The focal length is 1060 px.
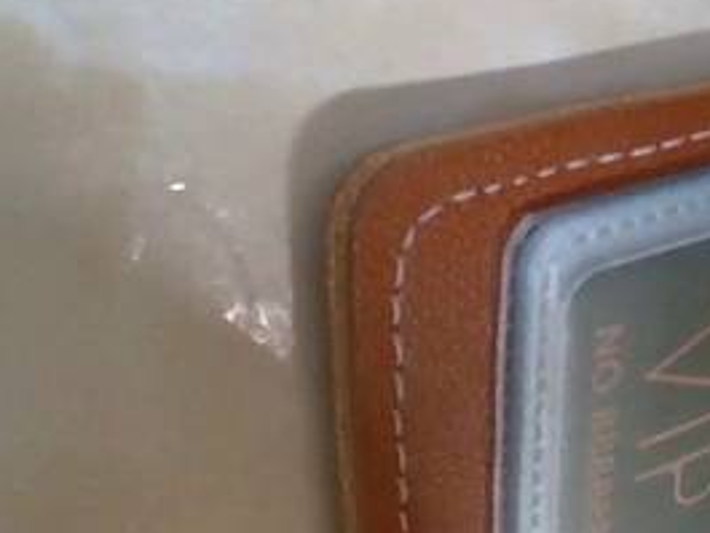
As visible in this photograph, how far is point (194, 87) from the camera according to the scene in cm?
6.3

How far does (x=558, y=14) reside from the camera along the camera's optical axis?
7.4cm

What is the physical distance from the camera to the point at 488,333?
0.245 feet

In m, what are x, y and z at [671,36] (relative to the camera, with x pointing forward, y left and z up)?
(0.080, -0.024, 0.017)

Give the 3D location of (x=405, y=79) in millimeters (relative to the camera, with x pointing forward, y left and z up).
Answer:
(70, -3, 12)

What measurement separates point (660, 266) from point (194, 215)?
0.035 meters

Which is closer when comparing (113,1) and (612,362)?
(113,1)

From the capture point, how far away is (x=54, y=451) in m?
0.066

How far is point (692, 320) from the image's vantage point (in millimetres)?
83

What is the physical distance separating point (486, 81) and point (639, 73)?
15mm

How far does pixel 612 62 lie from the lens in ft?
0.256

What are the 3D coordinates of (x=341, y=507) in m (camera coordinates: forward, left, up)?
(0.079, 0.001, -0.018)

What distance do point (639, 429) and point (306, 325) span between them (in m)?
0.031

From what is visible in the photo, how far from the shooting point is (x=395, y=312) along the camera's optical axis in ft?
0.231

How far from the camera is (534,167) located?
0.238 ft

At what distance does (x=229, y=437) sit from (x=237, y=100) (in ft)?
0.075

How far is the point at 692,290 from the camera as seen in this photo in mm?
82

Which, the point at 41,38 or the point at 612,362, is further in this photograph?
the point at 612,362
